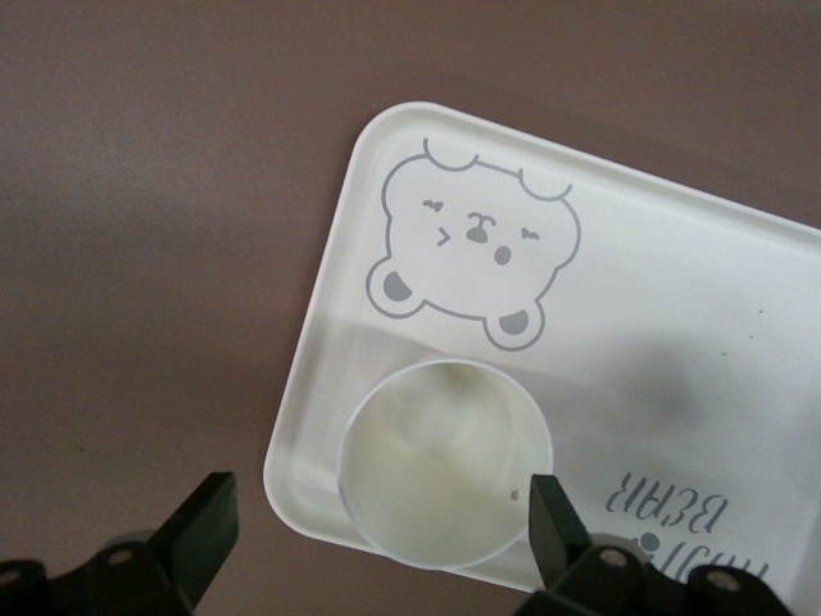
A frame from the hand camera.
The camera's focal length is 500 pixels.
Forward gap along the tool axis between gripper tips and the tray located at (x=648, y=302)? About 0.101 m
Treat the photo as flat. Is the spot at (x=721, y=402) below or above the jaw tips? Above
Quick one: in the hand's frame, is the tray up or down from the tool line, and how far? 0.060 m up
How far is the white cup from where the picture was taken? About 0.258 m
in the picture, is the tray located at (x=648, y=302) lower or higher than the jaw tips Higher
